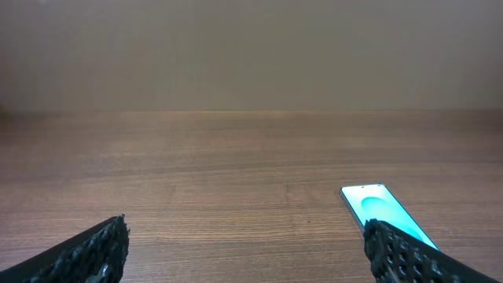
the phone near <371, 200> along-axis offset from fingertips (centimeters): 20.7
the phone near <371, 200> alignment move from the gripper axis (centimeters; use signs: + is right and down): (16.4, 15.3)
